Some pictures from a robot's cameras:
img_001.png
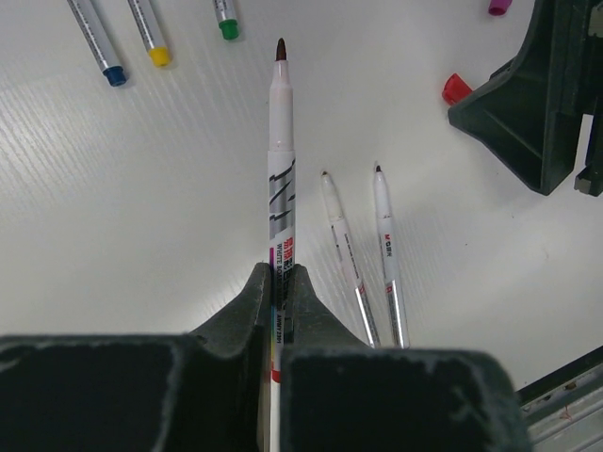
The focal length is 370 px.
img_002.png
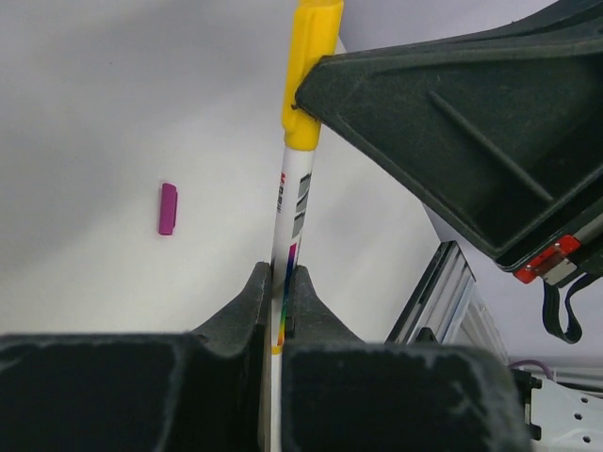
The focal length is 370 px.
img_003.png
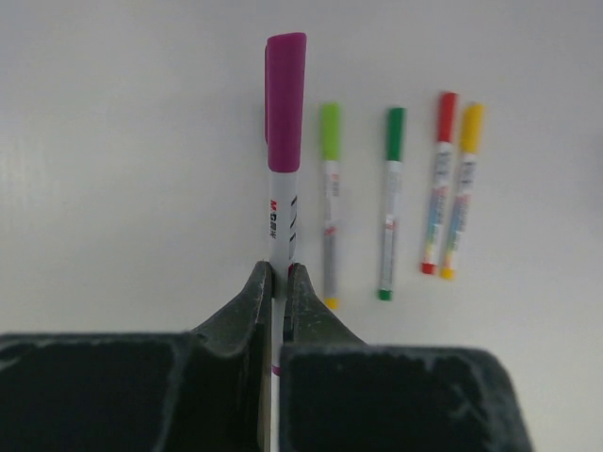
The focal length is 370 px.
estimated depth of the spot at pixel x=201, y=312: 0.226 meters
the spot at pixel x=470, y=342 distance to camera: 0.286 meters
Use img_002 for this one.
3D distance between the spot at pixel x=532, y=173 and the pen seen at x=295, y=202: 0.071 meters
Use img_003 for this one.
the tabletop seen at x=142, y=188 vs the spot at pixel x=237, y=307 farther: the tabletop seen at x=142, y=188
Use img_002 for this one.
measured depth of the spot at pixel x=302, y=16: 0.094 meters
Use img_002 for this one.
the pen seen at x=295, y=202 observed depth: 0.121 meters
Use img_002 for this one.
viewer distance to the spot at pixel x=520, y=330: 0.682 meters
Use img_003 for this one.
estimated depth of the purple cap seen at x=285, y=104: 0.112 meters
